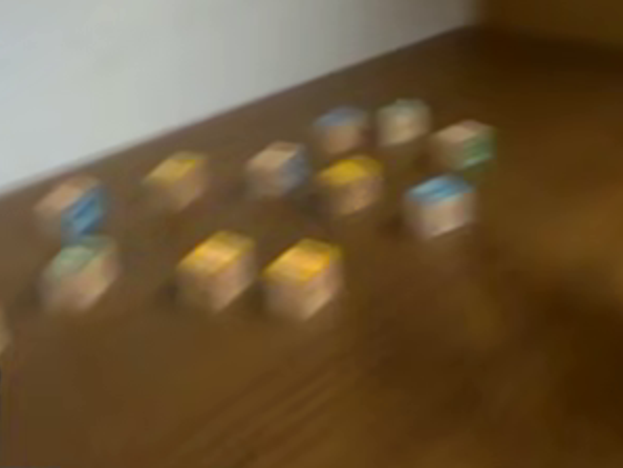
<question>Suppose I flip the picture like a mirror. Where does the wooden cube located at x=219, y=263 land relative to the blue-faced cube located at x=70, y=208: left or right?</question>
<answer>Left.</answer>
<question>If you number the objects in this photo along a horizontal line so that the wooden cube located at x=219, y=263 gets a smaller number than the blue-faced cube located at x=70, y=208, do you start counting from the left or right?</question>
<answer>Right.</answer>
